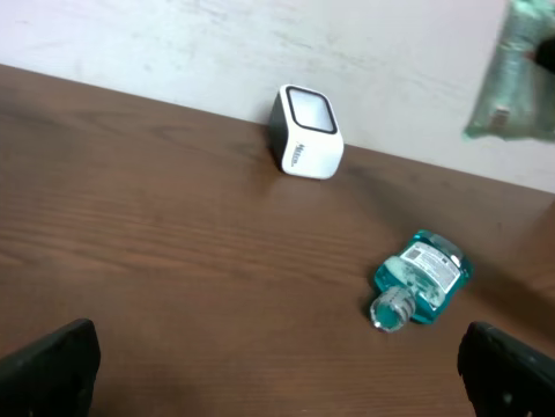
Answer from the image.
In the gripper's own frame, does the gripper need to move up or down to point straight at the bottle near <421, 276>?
The gripper should go down.
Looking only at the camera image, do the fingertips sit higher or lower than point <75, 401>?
The fingertips are higher in the camera image.
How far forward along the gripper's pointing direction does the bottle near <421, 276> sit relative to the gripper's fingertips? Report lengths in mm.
The bottle near <421, 276>: 228 mm.
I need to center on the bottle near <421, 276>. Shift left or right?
Right, that's it.
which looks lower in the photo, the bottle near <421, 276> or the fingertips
In the photo, the fingertips appear lower than the bottle near <421, 276>.
